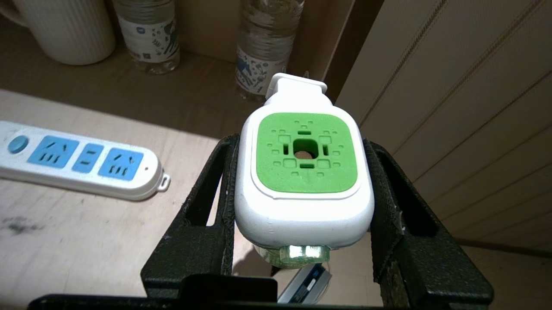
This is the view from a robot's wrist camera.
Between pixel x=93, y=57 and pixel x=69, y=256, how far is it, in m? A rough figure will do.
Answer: ~0.27 m
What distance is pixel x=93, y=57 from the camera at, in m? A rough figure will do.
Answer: ~0.38 m
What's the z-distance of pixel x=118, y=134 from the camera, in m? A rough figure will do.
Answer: ~0.34 m
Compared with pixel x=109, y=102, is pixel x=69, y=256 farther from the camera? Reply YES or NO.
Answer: NO
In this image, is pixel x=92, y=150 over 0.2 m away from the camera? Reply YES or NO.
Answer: YES
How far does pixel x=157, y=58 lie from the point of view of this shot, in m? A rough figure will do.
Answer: ~0.38 m
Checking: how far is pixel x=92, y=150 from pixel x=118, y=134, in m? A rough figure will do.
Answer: ~0.05 m
